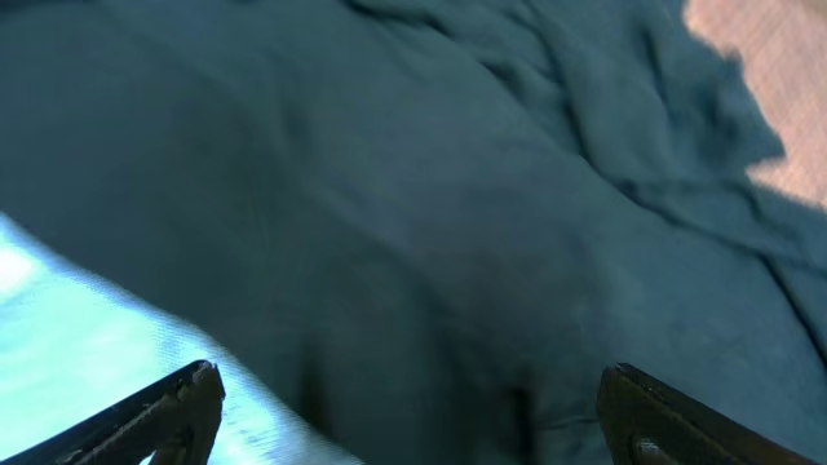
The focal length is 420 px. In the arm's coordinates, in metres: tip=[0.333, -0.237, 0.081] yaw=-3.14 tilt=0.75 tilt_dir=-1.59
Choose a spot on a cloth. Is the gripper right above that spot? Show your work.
Cloth: at (418, 187)
Going straight down, the gripper lands at: (405, 378)
Gap right in the picture ≈ 0.004 m
Gap up in the picture ≈ 0.077 m
Picture right, in the arm's axes = (cos(yaw), sin(yaw)) = (cos(-3.14), sin(-3.14)) = (-1.000, -0.002)
Picture up, in the arm's axes = (-sin(yaw), cos(yaw)) = (0.002, -1.000)
Move = gap right · picture right + gap up · picture up = 0.004 · (-1.000, -0.002) + 0.077 · (0.002, -1.000) = (-0.004, -0.077) m
Goal = tip + move = (0.333, -0.237) + (-0.004, -0.077) = (0.329, -0.314) m
Distance to move = √((-0.004)² + (-0.077)²) = 0.077 m
Lined up (within 0.02 m)? 0.077 ≥ 0.02, so no
